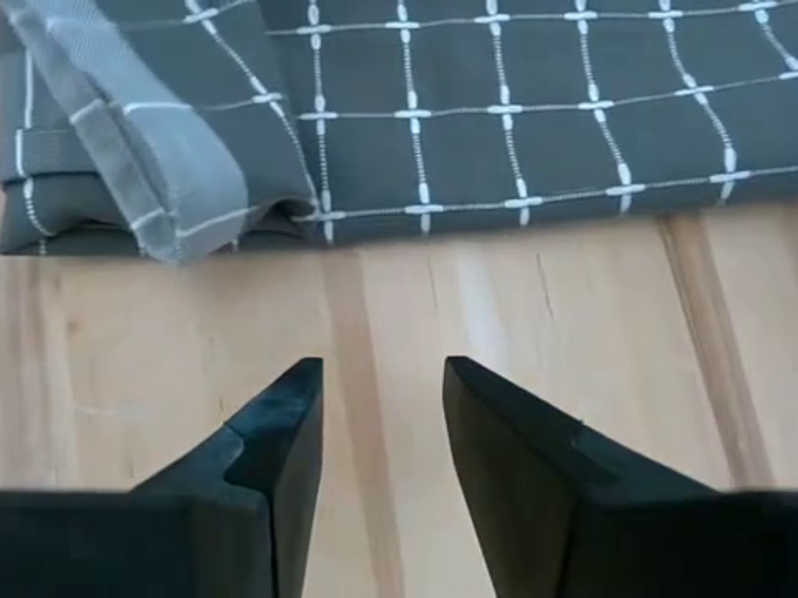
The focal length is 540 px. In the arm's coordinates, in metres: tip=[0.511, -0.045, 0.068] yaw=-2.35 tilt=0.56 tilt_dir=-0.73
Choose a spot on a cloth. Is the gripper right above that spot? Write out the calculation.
Cloth: pixel (732, 88)
Spot straight below the gripper: (375, 399)
Error right in the image ≈ 0.119 m
Error up in the image ≈ 0.100 m
Image right, in the arm's axes = (cos(yaw), sin(yaw)) = (cos(-2.35), sin(-2.35)) = (-0.703, -0.711)
Image up, in the arm's axes = (-sin(yaw), cos(yaw)) = (0.711, -0.703)
Move = error right × image right + error up × image up = 0.119 × (-0.703, -0.711) + 0.100 × (0.711, -0.703) = (-0.013, -0.155) m
Target = tip + move = (0.511, -0.045) + (-0.013, -0.155) = (0.498, -0.200) m
Distance to move = √((-0.013)² + (-0.155)²) = 0.156 m
Lined up (within 0.02 m)? 0.156 ≥ 0.02, so no
